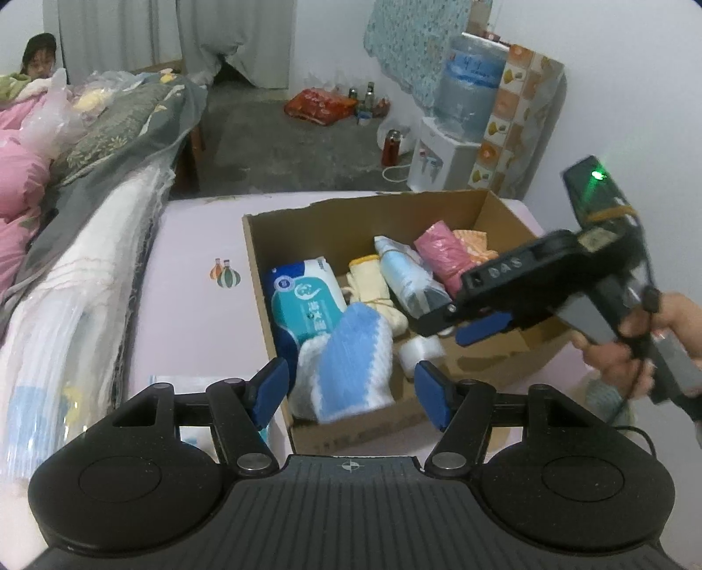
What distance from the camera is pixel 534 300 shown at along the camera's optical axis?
8.12 inches

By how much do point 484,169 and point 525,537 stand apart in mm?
1151

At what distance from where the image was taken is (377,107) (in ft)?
6.603

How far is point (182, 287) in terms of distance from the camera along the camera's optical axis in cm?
37.6

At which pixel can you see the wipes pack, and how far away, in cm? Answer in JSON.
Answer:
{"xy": [303, 302], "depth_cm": 30.5}

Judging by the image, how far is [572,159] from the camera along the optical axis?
2.673 ft

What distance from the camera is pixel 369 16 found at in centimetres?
180.6

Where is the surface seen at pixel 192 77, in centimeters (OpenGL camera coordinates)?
(-83.2, 110.4, -130.6)

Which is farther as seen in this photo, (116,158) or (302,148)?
(302,148)

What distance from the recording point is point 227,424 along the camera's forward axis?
7.5cm

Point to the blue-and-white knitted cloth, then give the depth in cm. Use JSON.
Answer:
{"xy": [347, 364], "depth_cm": 25.1}

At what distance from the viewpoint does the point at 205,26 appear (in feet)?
6.078

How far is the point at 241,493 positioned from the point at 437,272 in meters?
0.349

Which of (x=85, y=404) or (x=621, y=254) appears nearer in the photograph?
(x=621, y=254)

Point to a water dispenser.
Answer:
[460, 114]

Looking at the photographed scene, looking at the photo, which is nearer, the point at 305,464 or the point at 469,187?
the point at 305,464

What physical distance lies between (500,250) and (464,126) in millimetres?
851

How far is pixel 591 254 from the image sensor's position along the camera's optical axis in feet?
0.533

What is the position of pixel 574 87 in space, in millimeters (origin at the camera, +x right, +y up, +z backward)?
(692, 631, -705)

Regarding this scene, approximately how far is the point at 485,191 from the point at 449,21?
1394 millimetres

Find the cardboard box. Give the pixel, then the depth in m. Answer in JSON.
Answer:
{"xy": [257, 281], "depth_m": 0.247}
